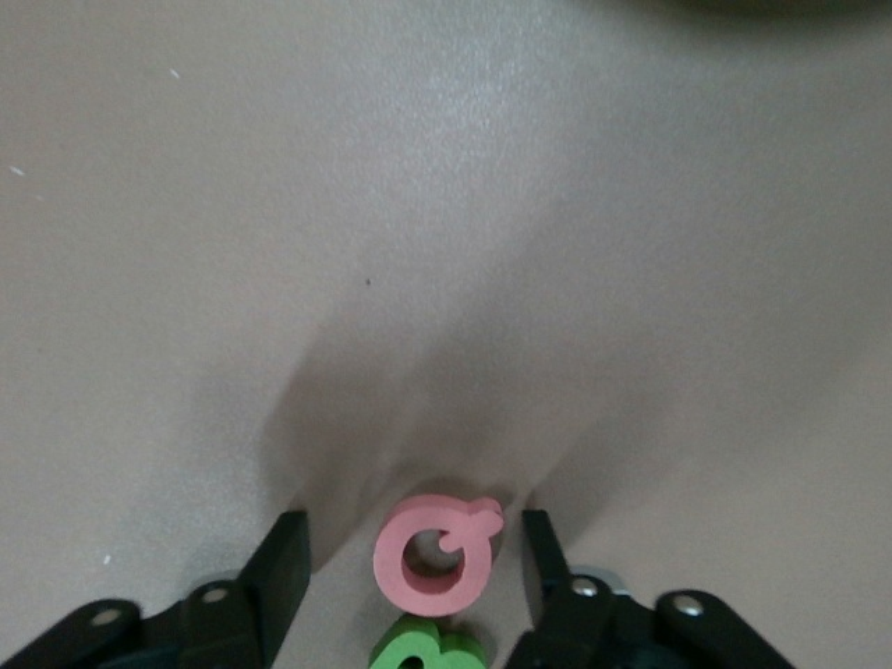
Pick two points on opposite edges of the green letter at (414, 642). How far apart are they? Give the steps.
True size: about 2.8 cm
Edge pixels: (379, 642), (477, 642)
Size in pixels = 477 - 379 = 98 px
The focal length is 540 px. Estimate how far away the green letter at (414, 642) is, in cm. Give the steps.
Distance from the camera = focal length * true size / size in pixels = 540 * 2.8 / 98 = 15.4 cm
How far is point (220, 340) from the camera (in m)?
0.147
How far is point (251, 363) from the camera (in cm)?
14.8
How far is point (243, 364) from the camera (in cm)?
14.8
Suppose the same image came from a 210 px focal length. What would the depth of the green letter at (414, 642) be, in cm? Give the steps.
Distance from the camera = focal length * true size / size in pixels = 210 * 2.8 / 98 = 6.0 cm
